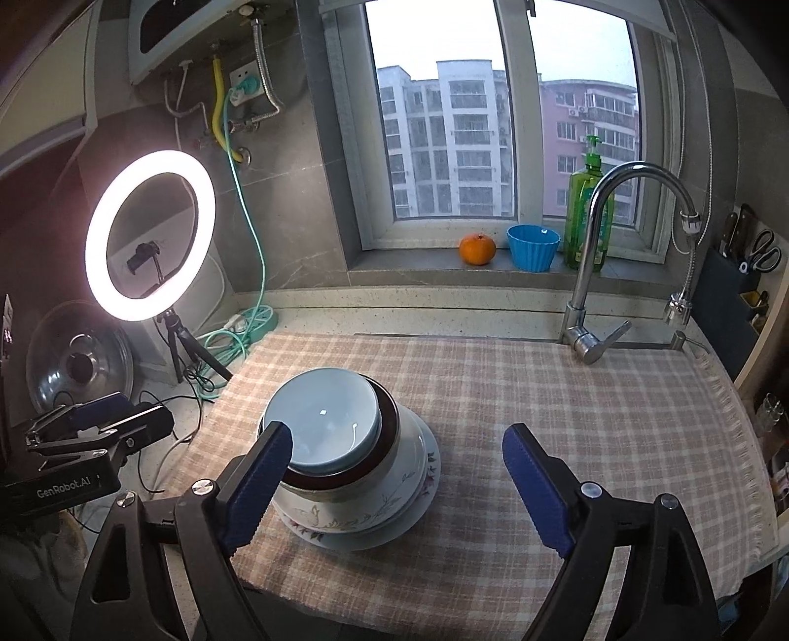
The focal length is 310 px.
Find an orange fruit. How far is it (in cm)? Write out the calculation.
Location: (477, 249)
Endpoints: (477, 233), (477, 266)
Span in pixels = 266 − 233 = 33 px
Real span ≈ 6.6 cm
Distance from the camera = focal length × real span ÷ span in pixels = 310 × 6.6 ÷ 33 = 62.0 cm
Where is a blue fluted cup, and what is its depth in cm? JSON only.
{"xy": [534, 247], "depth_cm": 51.4}
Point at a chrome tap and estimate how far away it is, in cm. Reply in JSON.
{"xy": [582, 280], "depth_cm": 39.0}
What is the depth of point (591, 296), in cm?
54.5
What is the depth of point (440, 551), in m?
0.259
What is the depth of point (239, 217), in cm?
60.5
